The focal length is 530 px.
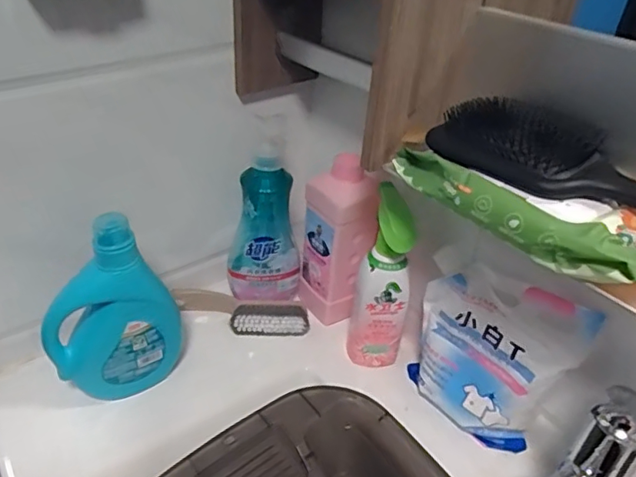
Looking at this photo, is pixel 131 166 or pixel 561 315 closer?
pixel 561 315

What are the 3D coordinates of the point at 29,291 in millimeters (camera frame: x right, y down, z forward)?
(-353, 66, 615)

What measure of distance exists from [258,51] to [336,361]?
41.4cm

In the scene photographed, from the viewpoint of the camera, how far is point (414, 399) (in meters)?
0.65

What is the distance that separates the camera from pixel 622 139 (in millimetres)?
423

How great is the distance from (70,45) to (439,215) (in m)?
0.43

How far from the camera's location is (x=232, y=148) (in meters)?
0.73

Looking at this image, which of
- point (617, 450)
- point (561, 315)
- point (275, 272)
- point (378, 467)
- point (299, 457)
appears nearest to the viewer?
point (617, 450)

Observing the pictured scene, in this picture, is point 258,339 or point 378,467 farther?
point 258,339

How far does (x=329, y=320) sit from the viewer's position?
76.4cm

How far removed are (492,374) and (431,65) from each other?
0.33 meters

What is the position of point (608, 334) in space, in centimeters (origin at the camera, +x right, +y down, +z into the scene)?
(26.4, 8.8, 51.2)

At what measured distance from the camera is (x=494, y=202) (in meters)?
0.40

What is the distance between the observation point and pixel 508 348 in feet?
1.87

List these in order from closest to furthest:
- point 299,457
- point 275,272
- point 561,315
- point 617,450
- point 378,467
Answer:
point 617,450, point 561,315, point 299,457, point 378,467, point 275,272

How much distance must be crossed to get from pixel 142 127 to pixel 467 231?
0.41 metres

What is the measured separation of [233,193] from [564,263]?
49.2 cm

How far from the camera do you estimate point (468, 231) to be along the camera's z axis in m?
0.60

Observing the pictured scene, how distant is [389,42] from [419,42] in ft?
0.13

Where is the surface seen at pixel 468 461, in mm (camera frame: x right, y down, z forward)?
(171, 255, 625)

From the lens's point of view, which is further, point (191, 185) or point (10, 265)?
point (191, 185)

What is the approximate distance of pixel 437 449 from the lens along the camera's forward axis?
24.91 inches

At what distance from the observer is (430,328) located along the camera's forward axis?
633 mm
